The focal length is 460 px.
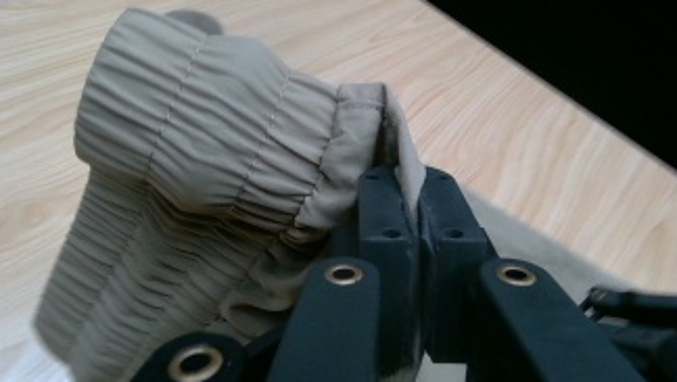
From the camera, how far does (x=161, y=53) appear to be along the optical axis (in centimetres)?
9.5

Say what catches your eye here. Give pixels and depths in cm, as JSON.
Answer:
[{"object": "beige fabric shorts", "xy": [197, 124], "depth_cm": 9.5}]

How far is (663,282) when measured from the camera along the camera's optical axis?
1.073 feet

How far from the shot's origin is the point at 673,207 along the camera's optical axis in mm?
386

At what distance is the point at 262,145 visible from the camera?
9.9 cm

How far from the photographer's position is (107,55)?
0.302 ft

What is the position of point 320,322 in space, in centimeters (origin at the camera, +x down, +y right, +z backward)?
(1.8, -0.2, -6.2)

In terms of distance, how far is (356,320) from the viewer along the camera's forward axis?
6.2cm

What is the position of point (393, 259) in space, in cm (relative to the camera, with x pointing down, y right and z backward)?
(1.2, 1.0, -8.0)

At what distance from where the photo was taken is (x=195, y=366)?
61 millimetres

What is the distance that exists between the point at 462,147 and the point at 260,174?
0.29 meters

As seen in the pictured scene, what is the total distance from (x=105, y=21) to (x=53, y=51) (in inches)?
1.94

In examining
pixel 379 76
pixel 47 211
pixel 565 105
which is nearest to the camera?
pixel 47 211

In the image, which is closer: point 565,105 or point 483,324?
point 483,324

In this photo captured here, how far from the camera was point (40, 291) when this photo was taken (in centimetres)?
22.1

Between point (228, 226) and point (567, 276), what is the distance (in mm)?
271

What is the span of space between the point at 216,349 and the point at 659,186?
458 mm

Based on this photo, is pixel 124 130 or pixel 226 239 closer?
pixel 124 130
